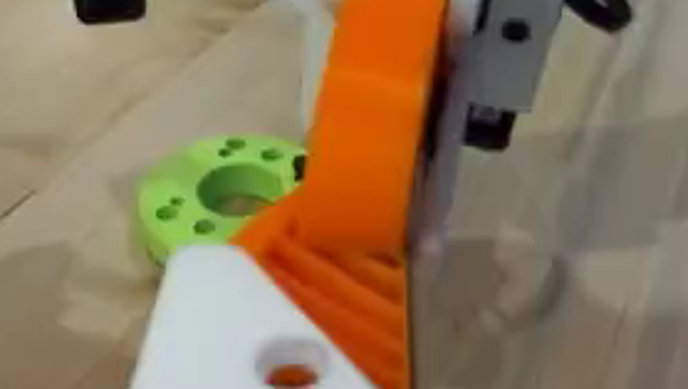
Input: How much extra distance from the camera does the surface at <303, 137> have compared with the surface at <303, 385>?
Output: 33.7 cm
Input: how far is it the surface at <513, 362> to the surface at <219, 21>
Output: 31.1 cm
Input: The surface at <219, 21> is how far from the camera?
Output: 57.3 cm
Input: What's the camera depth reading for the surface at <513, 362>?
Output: 36.5 cm
